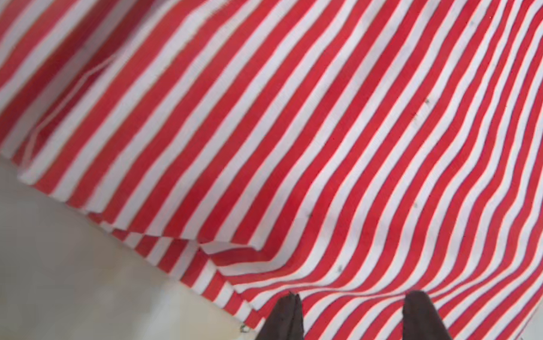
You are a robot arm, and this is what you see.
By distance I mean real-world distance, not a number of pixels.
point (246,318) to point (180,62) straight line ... 0.093m.
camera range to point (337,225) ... 0.144m.
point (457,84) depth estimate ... 0.150m.
